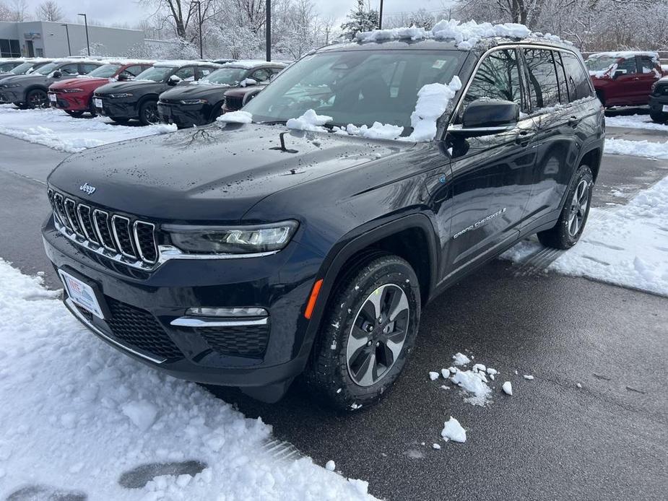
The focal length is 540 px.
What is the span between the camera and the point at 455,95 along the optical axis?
10.3 feet

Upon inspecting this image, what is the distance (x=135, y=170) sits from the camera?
2.50 meters

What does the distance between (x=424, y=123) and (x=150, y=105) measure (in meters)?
11.7

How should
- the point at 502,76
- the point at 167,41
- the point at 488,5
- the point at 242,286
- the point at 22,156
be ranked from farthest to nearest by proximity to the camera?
the point at 167,41, the point at 488,5, the point at 22,156, the point at 502,76, the point at 242,286

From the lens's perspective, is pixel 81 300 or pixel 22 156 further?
pixel 22 156

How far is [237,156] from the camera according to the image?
2654mm

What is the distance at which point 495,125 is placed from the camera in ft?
10.0

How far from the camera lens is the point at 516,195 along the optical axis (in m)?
3.76

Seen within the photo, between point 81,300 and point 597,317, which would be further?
point 597,317

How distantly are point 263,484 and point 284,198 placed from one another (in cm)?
117

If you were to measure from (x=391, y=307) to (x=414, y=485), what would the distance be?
0.83 m

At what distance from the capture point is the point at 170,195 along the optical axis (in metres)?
2.20

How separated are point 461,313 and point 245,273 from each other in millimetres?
2223

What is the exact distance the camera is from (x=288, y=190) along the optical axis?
222 cm

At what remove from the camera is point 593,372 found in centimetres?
320

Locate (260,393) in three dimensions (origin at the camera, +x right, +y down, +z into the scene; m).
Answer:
(-0.33, 0.63, 2.41)

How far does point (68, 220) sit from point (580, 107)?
4.17 metres

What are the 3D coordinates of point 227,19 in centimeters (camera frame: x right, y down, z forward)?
(-929, -2026, 4759)

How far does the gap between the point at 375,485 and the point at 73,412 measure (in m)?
1.45

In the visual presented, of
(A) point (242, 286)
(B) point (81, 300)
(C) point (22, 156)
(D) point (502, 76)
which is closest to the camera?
(A) point (242, 286)

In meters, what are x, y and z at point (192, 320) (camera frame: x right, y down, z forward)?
(-0.56, 0.28, 2.14)

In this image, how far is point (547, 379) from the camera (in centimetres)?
311

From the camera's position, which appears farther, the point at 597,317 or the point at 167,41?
the point at 167,41
